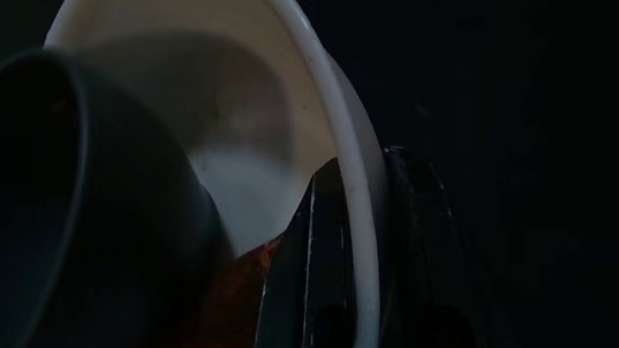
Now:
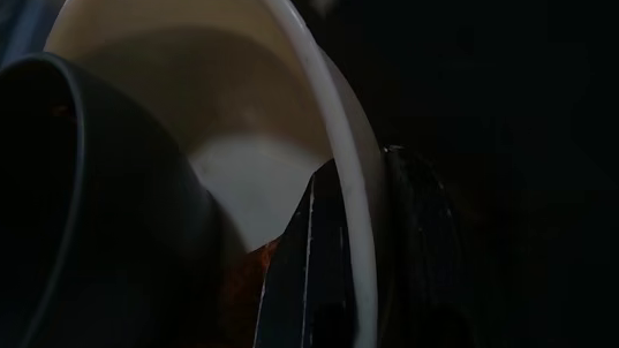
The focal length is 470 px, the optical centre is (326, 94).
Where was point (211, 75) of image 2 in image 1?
moved
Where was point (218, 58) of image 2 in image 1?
moved
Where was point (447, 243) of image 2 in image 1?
on the gripper
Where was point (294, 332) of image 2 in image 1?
on the gripper
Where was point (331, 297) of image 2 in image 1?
on the gripper
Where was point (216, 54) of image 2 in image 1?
moved
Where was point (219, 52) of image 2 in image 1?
moved
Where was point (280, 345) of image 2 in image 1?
on the gripper
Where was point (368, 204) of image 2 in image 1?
on the gripper
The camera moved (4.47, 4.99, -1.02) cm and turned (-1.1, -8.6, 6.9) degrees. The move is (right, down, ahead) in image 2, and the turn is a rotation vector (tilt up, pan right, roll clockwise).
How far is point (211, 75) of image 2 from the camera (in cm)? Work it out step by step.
Match in image 1: it moved, so can't triangulate
Estimated depth ≈ 14.0 cm
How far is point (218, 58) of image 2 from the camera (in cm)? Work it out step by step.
Match in image 1: it moved, so can't triangulate
Estimated depth ≈ 13.6 cm
